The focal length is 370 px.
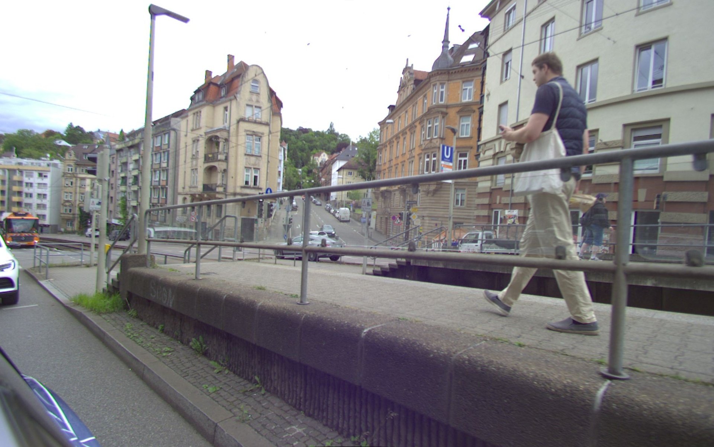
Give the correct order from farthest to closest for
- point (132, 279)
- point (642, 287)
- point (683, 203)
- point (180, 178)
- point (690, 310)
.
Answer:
point (180, 178) > point (683, 203) > point (132, 279) > point (642, 287) > point (690, 310)

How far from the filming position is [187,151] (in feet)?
163

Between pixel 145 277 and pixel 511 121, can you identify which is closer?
pixel 511 121

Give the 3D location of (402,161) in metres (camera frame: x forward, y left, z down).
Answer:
(47.51, -6.59, -7.56)

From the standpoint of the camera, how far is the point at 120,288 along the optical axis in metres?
9.39

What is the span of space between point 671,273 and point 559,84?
717 centimetres

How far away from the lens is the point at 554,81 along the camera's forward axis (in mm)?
2199

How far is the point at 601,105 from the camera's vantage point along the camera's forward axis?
83.5 inches

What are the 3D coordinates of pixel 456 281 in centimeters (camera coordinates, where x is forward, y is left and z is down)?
(1136, -320, 176)

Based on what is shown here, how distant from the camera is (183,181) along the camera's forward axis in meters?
53.0

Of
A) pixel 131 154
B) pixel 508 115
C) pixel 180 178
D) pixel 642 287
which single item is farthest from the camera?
pixel 131 154

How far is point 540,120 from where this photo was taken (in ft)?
7.22

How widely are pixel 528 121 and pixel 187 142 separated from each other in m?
53.6

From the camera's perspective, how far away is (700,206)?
48.5 feet

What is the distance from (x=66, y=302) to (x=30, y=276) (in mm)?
6044

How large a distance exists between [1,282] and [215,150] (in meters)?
40.9

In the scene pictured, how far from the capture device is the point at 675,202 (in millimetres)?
15350

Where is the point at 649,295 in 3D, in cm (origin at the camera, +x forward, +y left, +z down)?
(801, -643, 153)

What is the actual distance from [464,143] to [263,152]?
22.3 meters

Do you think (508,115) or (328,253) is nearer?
(508,115)

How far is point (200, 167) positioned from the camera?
46591 mm

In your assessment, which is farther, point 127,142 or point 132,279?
point 127,142

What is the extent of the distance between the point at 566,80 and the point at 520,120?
14.2 inches
